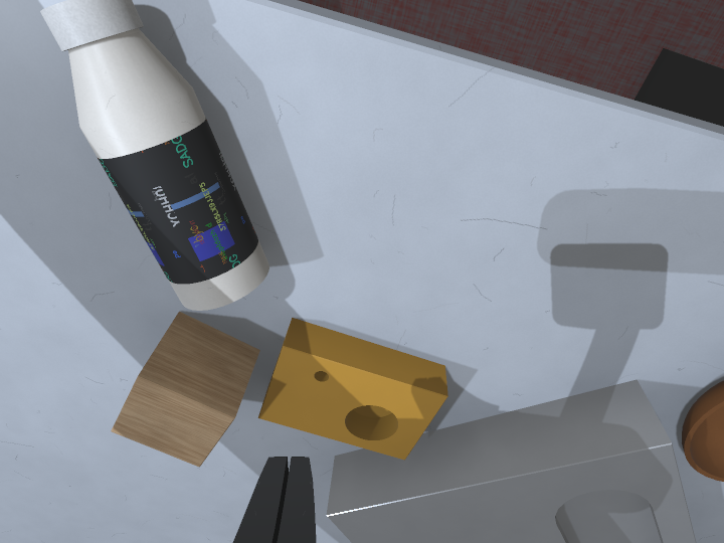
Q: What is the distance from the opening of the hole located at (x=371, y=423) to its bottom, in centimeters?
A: 1.7 cm
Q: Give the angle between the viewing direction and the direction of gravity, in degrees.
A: 34 degrees
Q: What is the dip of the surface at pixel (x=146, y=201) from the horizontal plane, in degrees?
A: 5 degrees
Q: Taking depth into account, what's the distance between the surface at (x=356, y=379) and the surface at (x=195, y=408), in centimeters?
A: 8.5 cm
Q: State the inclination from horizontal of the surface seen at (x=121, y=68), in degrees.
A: 39 degrees
